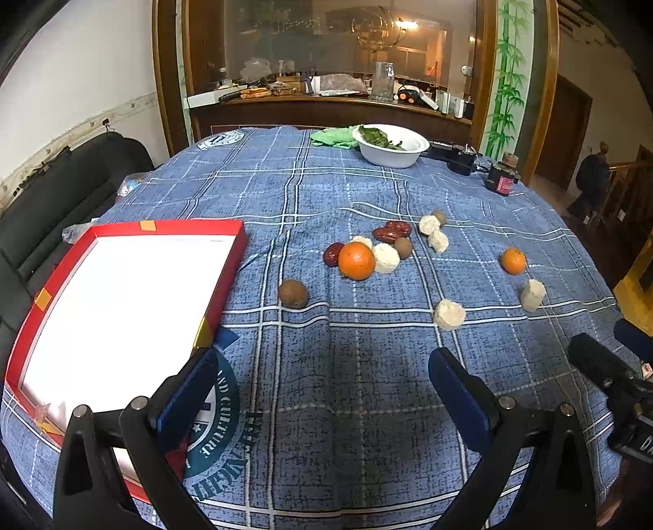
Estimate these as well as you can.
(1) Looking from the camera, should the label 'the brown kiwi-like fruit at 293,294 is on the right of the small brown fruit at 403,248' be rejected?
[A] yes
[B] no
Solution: [A]
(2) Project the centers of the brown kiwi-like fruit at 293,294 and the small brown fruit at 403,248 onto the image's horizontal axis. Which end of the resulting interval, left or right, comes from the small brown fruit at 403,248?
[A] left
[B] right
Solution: [B]
